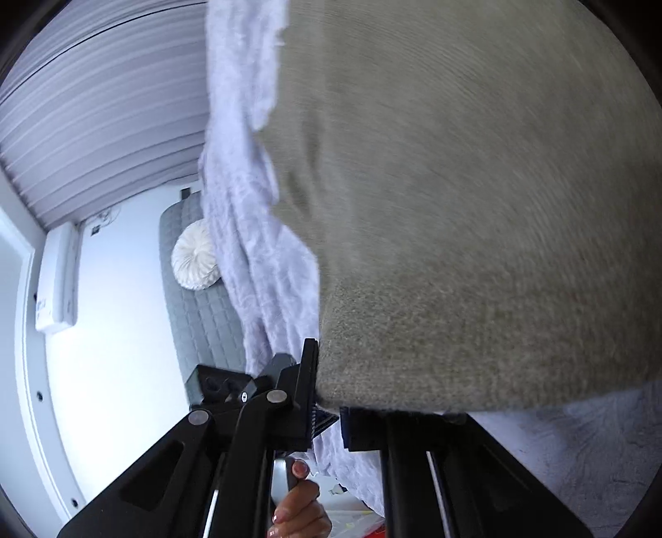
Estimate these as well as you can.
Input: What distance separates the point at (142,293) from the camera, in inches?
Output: It's 53.5 inches away.
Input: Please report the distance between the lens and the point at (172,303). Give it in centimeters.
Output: The depth is 118.0 centimeters.
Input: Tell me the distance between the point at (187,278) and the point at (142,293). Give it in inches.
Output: My estimate is 23.1 inches.
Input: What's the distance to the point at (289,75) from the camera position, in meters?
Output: Roughly 0.134 meters.
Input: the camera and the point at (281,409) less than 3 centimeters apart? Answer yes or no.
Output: no
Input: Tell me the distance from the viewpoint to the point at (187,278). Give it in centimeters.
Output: The depth is 111.4 centimeters.
